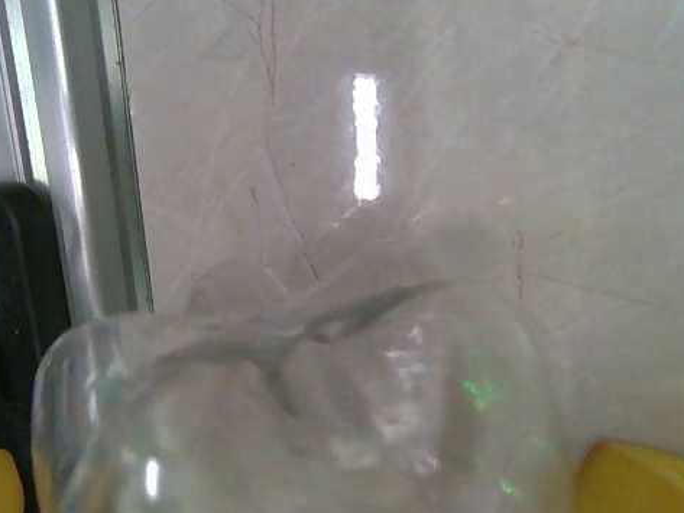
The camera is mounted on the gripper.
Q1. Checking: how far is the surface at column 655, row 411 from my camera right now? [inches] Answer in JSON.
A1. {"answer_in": 3}

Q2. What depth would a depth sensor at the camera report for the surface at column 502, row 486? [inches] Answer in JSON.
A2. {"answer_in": 4}

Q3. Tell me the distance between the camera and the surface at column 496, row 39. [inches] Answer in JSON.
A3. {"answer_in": 3}

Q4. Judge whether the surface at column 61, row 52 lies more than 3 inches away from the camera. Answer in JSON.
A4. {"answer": true}

